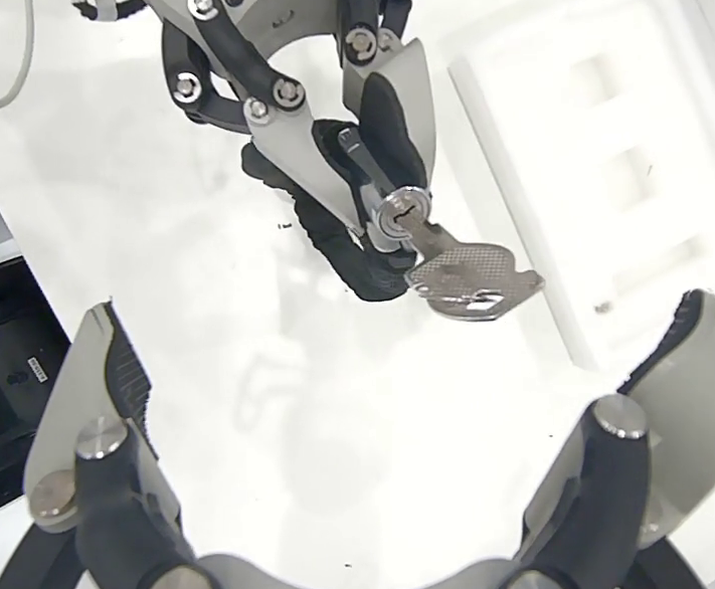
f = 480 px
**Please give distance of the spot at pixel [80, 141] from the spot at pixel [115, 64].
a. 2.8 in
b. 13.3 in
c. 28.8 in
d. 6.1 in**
a

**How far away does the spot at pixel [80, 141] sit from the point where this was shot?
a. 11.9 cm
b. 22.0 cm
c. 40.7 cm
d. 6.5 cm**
c

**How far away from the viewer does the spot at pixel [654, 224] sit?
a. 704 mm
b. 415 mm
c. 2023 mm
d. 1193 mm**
b

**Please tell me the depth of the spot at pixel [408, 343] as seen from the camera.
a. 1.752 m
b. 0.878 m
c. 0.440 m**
c

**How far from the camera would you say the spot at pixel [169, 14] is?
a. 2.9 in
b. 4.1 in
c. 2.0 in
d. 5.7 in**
d

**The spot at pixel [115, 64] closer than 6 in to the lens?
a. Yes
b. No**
b

